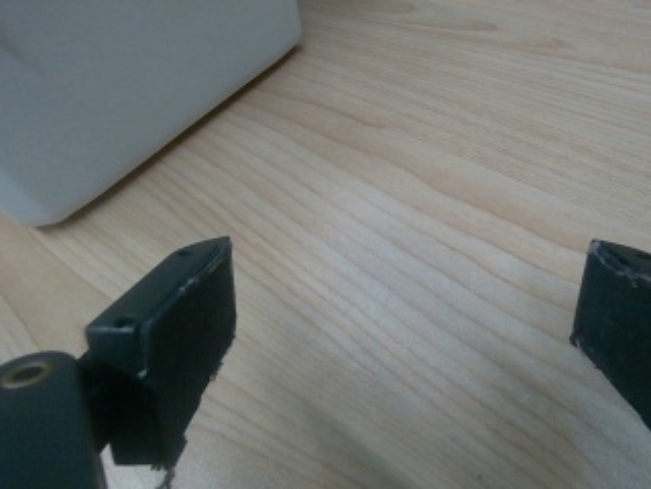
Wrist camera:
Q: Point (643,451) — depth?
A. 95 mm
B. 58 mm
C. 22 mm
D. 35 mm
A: A
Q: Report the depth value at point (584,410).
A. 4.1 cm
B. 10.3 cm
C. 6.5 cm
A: B
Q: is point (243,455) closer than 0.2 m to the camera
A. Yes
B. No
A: A
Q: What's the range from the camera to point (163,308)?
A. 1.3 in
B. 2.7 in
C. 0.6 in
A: B
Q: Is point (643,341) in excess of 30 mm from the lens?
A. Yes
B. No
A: A
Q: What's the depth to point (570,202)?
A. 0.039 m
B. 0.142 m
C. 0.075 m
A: B
